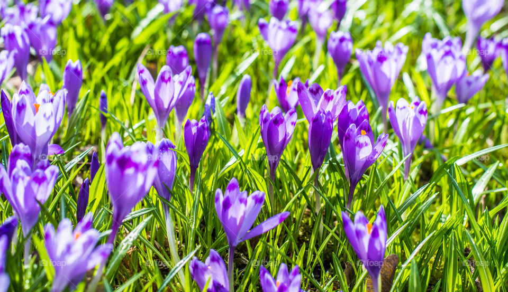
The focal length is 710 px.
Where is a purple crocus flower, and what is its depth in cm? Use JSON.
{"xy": [127, 177], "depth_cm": 55.2}
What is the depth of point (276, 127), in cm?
68.7
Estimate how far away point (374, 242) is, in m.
0.595
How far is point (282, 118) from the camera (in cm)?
68.4
